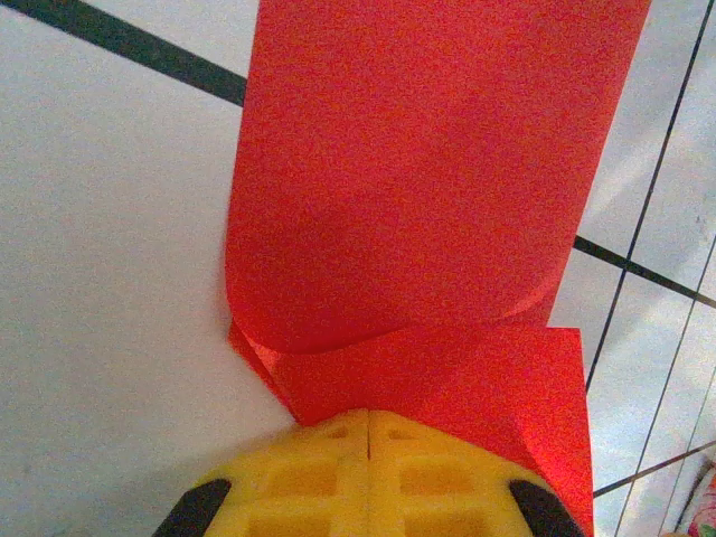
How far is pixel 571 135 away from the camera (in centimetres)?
11.5

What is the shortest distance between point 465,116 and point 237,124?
4.9 centimetres

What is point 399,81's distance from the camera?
0.08 metres

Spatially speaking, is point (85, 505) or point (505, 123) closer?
point (85, 505)

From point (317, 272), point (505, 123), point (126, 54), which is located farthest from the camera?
point (505, 123)

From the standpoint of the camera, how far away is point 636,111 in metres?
0.14

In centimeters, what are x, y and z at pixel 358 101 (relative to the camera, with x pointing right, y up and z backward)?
(0.0, 2.9, -7.4)

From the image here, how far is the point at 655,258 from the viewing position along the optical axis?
6.94 inches

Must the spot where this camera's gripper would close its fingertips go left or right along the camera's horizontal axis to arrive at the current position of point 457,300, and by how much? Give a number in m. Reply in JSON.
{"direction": "right", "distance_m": 0.021}

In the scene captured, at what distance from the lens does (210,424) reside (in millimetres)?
72

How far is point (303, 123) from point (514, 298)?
0.07 m

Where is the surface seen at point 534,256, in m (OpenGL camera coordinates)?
(0.047, 0.004, -0.117)

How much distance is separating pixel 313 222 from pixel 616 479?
224mm

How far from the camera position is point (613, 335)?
168 millimetres

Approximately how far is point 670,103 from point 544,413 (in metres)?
0.12

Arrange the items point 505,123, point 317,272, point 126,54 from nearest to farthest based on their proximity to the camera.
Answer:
point 126,54 → point 317,272 → point 505,123

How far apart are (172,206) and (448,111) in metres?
0.06

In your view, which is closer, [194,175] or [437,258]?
[194,175]

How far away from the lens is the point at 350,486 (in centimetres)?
6.3

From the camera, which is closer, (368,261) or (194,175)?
(194,175)

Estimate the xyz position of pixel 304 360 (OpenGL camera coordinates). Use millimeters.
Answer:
(-9, -16, -78)

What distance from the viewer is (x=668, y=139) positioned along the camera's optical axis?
15.7 centimetres

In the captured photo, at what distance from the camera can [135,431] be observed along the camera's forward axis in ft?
0.21

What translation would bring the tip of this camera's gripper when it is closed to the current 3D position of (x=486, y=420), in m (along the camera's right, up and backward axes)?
(0.029, -0.001, -0.011)

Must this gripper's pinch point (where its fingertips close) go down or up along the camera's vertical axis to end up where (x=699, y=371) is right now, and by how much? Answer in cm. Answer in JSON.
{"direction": "down", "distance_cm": 2.7}

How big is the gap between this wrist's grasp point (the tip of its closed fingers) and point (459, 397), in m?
0.02

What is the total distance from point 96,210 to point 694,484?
438 millimetres
